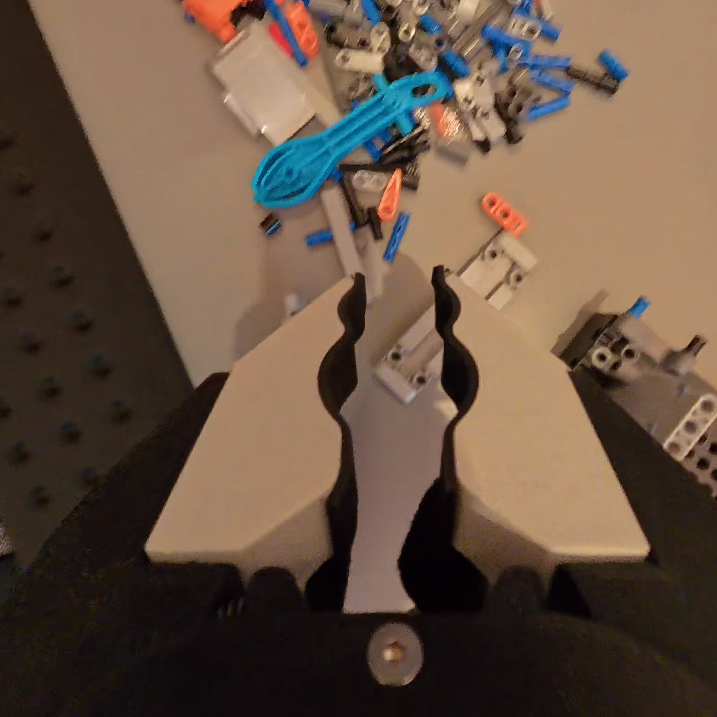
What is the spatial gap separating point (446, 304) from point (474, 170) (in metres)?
0.12

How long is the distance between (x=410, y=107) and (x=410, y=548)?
0.20 metres

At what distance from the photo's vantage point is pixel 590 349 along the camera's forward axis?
191 mm

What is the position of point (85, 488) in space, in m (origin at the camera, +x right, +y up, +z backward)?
(-0.119, -0.056, -0.228)

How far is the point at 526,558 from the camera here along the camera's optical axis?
6.6 cm

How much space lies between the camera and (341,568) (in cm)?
23.9

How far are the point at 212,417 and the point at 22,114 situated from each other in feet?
0.70

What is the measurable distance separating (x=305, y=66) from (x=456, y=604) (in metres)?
0.26

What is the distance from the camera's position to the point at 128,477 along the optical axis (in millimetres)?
77

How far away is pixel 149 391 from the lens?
22.4cm

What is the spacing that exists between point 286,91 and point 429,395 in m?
0.15

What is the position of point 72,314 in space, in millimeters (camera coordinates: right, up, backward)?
(-124, 20, -221)

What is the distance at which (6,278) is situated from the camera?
8.74 inches

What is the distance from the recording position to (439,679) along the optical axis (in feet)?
0.16

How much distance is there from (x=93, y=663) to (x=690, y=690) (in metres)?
0.06

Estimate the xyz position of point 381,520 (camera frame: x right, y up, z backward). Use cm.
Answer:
(1.3, -7.7, -23.7)

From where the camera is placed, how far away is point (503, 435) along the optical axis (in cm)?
7.9

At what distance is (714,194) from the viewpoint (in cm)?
20.3
